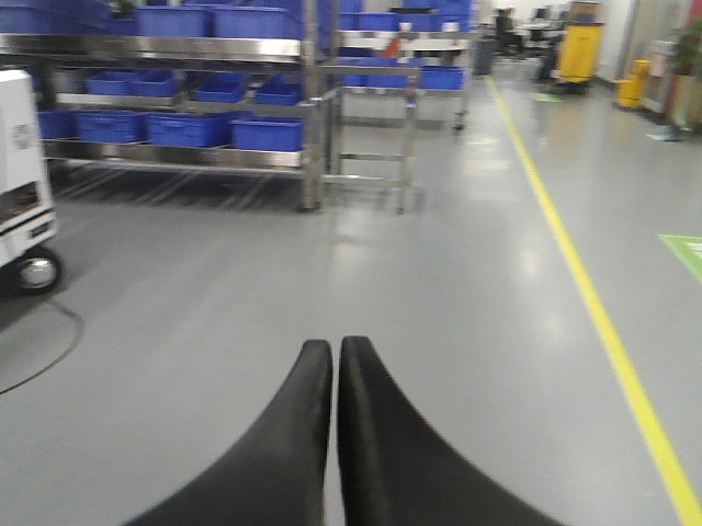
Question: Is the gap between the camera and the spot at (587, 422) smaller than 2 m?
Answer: Yes.

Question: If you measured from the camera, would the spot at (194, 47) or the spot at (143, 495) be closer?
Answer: spot at (143, 495)

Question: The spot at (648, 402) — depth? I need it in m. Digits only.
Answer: 1.57

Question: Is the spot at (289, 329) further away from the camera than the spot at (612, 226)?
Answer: No.

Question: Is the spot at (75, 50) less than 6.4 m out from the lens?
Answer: Yes.

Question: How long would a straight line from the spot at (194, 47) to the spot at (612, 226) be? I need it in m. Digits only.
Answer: 2.31

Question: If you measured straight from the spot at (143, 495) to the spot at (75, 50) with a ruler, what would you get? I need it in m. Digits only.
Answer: 2.31

